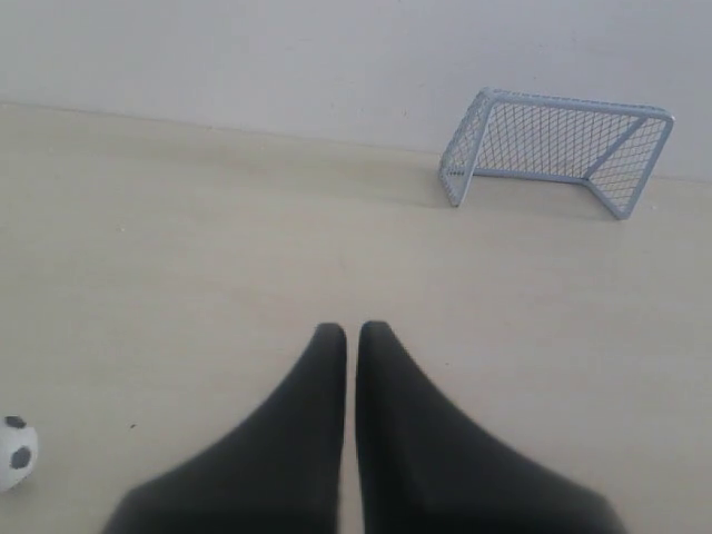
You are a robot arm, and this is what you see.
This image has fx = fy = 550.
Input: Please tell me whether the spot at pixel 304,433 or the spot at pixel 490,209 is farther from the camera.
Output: the spot at pixel 490,209
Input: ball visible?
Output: yes
